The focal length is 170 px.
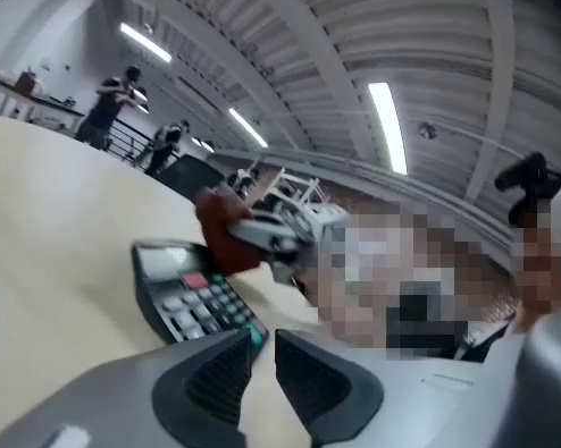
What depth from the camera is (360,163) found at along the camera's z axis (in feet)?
9.65

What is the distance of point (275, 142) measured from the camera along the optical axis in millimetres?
4846

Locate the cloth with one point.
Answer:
[224,238]

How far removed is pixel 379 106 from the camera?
57.39 inches

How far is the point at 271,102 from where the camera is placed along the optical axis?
3101 millimetres

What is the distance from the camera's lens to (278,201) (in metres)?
2.71

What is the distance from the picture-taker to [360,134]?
256.6 centimetres

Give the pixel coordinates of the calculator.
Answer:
(187, 301)

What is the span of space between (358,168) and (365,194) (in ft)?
1.66

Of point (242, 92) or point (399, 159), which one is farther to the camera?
point (242, 92)

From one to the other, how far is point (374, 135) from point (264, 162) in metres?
3.31

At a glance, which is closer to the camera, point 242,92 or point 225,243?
point 225,243

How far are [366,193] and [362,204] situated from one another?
23.7 centimetres

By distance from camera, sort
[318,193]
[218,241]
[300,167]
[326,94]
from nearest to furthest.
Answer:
1. [218,241]
2. [326,94]
3. [318,193]
4. [300,167]

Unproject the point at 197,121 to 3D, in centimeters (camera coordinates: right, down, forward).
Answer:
(-262.2, -345.5, 490.3)

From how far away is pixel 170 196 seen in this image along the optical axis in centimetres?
55.9

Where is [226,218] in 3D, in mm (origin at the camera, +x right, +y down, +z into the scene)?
(-79, -9, 243)

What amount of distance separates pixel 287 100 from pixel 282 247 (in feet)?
12.46

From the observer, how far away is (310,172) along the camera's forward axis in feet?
13.55
